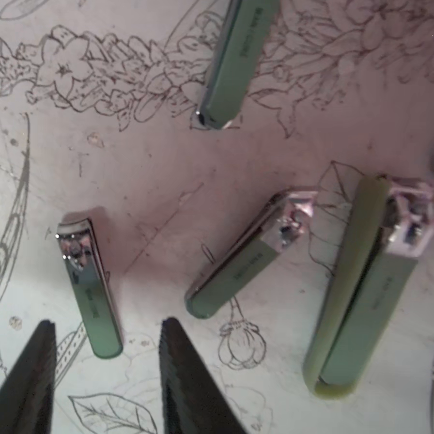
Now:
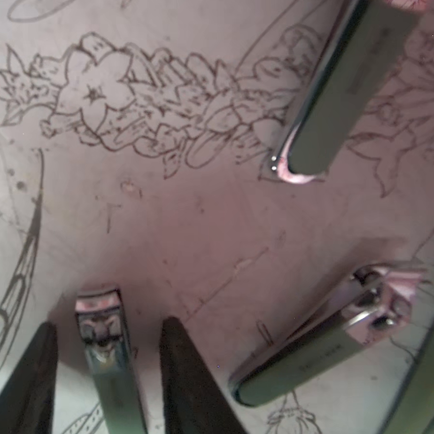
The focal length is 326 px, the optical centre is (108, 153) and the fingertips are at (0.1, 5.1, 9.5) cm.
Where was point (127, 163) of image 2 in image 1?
[91, 121]
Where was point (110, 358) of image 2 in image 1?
[85, 269]
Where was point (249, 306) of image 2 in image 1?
[194, 232]
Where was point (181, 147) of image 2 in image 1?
[130, 106]
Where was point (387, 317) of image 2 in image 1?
[291, 227]
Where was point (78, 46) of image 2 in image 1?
[50, 35]
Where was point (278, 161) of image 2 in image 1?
[201, 113]
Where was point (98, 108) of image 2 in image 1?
[67, 80]
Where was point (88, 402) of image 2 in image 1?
[74, 321]
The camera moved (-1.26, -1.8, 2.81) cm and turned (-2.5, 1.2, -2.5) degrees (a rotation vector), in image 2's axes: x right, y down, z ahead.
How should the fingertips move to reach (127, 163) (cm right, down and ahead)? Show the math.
Match in image 1: (91, 121)
Lens distortion: small
With the camera's turn undone = (91, 121) rotated by (2.5, -1.2, 2.5) degrees = (86, 106)
Parallax in y = 106 - 163 = -57 px
Pixels from centre = 106 - 153 = -47 px
Depth = (focal length · move down - pixels from centre · move ahead) / parallax = (326 · (-1.8) - (-47) · 2.81) / (-57) = (-586.8 - (-132.07)) / (-57) = -454.73 / (-57) = 8.0 cm
Right of the camera = (x - centre x) · depth / focal length = (127 - 108) · 8.0 / 326 = 0.5 cm
Down from the camera = (y - centre y) · depth / focal length = (163 - 153) · 8.0 / 326 = 0.2 cm
Offset = (right, down, depth) - fingertips = (0.5, 0.2, 8.0) - (0.1, 5.1, 9.5) = (0.4, -4.9, -1.5) cm
Between the fingers? no
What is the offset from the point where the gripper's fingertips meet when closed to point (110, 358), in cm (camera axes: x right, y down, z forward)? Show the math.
Match in image 1: (85, 269)
Lens distortion: small
With the camera's turn undone = (85, 269) rotated by (2.5, -1.2, 2.5) degrees = (74, 252)
Parallax in y = 252 - 358 = -106 px
Pixels from centre = 252 - 153 = 99 px
Depth = (focal length · move down - pixels from centre · move ahead) / parallax = (326 · (-1.8) - 99 · 2.81) / (-106) = (-586.8 - 278.19) / (-106) = -864.99 / (-106) = 8.2 cm
Right of the camera ≈ 0.1 cm
Down from the camera ≈ 4.8 cm
Offset = (right, down, depth) - fingertips = (0.1, 4.8, 8.2) - (0.1, 5.1, 9.5) = (0.0, -0.3, -1.3) cm
Between the fingers? yes
